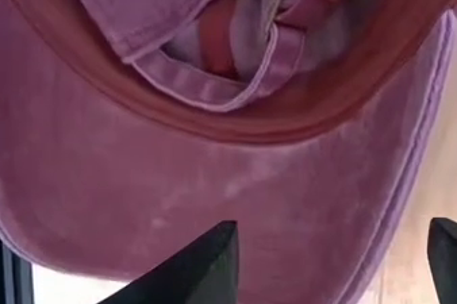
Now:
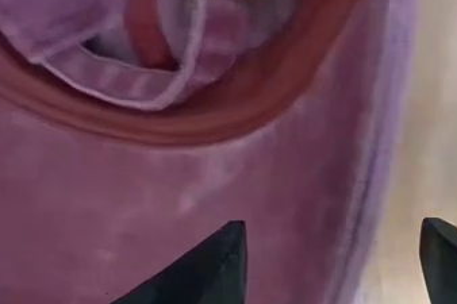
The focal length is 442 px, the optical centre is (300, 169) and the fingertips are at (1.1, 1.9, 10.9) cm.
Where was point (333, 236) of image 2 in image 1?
[361, 231]
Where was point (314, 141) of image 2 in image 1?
[352, 159]
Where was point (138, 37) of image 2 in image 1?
[208, 48]
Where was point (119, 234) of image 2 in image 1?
[171, 208]
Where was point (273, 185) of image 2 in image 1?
[308, 186]
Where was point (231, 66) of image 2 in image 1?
[284, 85]
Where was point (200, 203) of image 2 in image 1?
[244, 191]
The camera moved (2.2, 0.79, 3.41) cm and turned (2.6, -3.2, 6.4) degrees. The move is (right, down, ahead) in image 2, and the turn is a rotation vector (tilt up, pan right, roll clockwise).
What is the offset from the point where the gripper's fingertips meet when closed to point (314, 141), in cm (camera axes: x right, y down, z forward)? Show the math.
Same point in image 1: (352, 159)
Lens distortion: small
With the camera's turn undone = (352, 159) rotated by (-2.6, 3.2, -6.4) degrees = (377, 172)
Disparity in x = 377 - 314 = 63 px
Pixels from centre = 377 - 300 = 77 px
Depth = (focal length · move right - pixels from centre · move ahead) / disparity = (442 · 2.2 - 77 · 3.41) / 63 = (972.4 - 262.57) / 63 = 709.83 / 63 = 11.3 cm
Right of the camera = (x - centre x) · depth / focal length = (314 - 300) · 11.3 / 442 = 0.4 cm
Down from the camera = (y - centre y) · depth / focal length = (141 - 169) · 11.3 / 442 = -0.7 cm
From the fingertips = (right, down, depth) - fingertips = (0.4, -0.7, 11.3) - (1.1, 1.9, 10.9) = (-0.7, -2.6, 0.4) cm
Would closing now pinch that exact spot? no
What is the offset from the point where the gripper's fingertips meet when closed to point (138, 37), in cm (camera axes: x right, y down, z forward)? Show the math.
Same point in image 1: (208, 48)
Lens distortion: small
With the camera's turn undone = (208, 48) rotated by (-2.6, 3.2, -6.4) degrees = (223, 80)
Disparity in x = 223 - 138 = 85 px
Pixels from centre = 223 - 300 = -77 px
Depth = (focal length · move right - pixels from centre · move ahead) / disparity = (442 · 2.2 - (-77) · 3.41) / 85 = (972.4 - (-262.57)) / 85 = 1234.97 / 85 = 14.5 cm
Right of the camera = (x - centre x) · depth / focal length = (138 - 300) · 14.5 / 442 = -5.3 cm
Down from the camera = (y - centre y) · depth / focal length = (37 - 169) · 14.5 / 442 = -4.3 cm
From the fingertips = (right, down, depth) - fingertips = (-5.3, -4.3, 14.5) - (1.1, 1.9, 10.9) = (-6.4, -6.2, 3.6) cm
Would closing now pinch that exact spot? no
